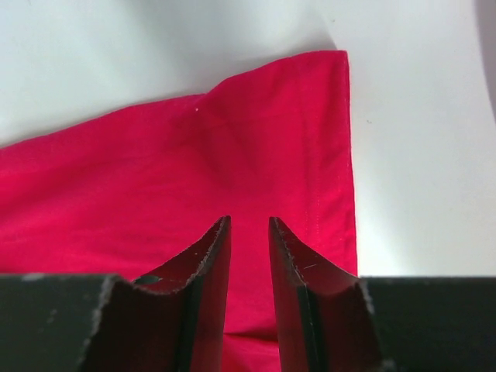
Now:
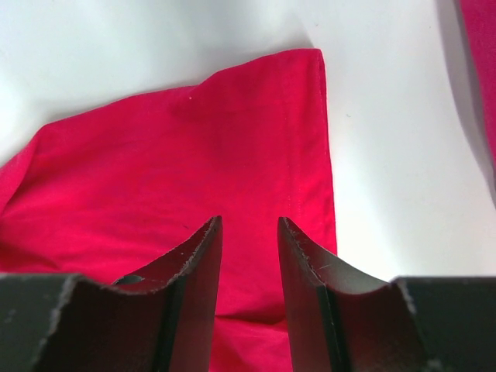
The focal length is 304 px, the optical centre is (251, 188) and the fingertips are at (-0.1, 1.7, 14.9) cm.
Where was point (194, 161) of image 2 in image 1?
[202, 176]
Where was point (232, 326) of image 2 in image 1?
[243, 344]
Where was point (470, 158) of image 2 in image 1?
out of view
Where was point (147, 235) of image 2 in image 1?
[151, 254]
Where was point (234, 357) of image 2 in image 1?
out of view
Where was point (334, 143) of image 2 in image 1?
[357, 155]
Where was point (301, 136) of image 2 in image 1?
[321, 147]
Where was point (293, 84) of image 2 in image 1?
[313, 89]
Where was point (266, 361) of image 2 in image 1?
out of view
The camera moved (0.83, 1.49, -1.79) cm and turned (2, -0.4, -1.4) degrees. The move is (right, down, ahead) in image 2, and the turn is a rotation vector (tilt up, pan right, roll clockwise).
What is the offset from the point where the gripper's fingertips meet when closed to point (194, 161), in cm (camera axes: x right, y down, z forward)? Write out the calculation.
Match in image 1: (202, 176)
Lens distortion: small
With the camera's turn undone = (202, 176) rotated by (-2, 0.4, 1.4) degrees = (204, 185)
Parallax in y = 185 - 161 = 24 px
Pixels from centre = 185 - 188 = -3 px
Depth = (focal length * move down - pixels from centre * move ahead) / parallax = (304 * 1.49 - (-3) * (-1.79)) / 24 = (452.96 - 5.37) / 24 = 447.59 / 24 = 18.6 cm
Right of the camera = (x - centre x) * depth / focal length = (194 - 251) * 18.6 / 304 = -3.5 cm
Down from the camera = (y - centre y) * depth / focal length = (161 - 188) * 18.6 / 304 = -1.7 cm
Offset = (right, down, depth) - fingertips = (-3.5, -1.7, 18.6) - (-0.1, 1.7, 14.9) = (-3.4, -3.4, 3.7) cm
Between the fingers? no
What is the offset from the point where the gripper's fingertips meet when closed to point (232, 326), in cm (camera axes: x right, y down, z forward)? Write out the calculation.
Match in image 1: (243, 344)
Lens distortion: small
With the camera's turn undone = (243, 344) rotated by (-2, 0.4, 1.4) degrees = (241, 357)
Parallax in y = 357 - 326 = 31 px
Pixels from centre = 357 - 188 = 169 px
Depth = (focal length * move down - pixels from centre * move ahead) / parallax = (304 * 1.49 - 169 * (-1.79)) / 31 = (452.96 - (-302.51)) / 31 = 755.47 / 31 = 24.4 cm
Right of the camera = (x - centre x) * depth / focal length = (232 - 251) * 24.4 / 304 = -1.5 cm
Down from the camera = (y - centre y) * depth / focal length = (326 - 188) * 24.4 / 304 = 11.1 cm
Offset = (right, down, depth) - fingertips = (-1.5, 11.1, 24.4) - (-0.1, 1.7, 14.9) = (-1.4, 9.4, 9.5) cm
Between the fingers? no
